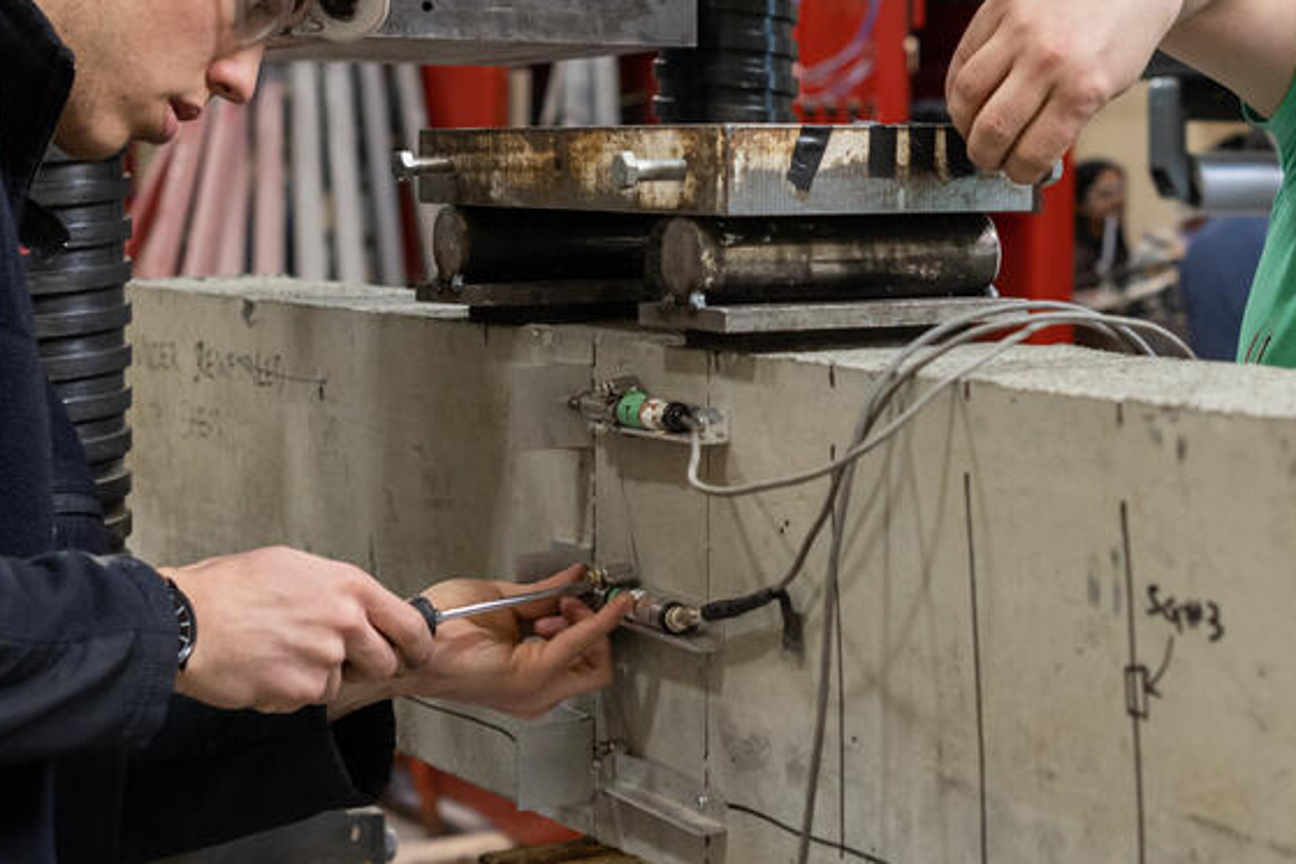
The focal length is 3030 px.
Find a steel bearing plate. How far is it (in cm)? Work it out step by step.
Location: (710, 172)
Opposite edges: (404, 165), (1030, 193)
Apparent size = sqrt((1030 - 404)^2 + (193 - 165)^2) = 627 px
True size: about 44.1 cm
Distance = focal length * true size / apparent size = 3030 * 44.1 / 627 = 213.1 cm
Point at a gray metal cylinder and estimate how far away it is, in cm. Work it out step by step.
Location: (828, 258)
Opposite edges: (659, 262), (1002, 255)
Apparent size = sqrt((1002 - 659)^2 + (262 - 255)^2) = 343 px
True size: about 24.3 cm
Distance = focal length * true size / apparent size = 3030 * 24.3 / 343 = 214.7 cm
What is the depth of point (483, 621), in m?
2.211
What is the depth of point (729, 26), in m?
2.363
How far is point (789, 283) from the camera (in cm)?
211.5
